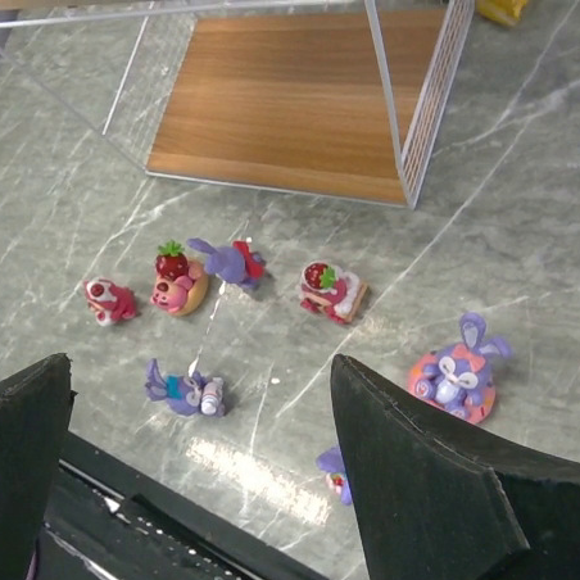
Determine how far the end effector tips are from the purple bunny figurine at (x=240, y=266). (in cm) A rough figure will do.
31 cm
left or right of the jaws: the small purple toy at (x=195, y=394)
left
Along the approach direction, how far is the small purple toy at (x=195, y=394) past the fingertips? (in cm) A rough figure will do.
15 cm
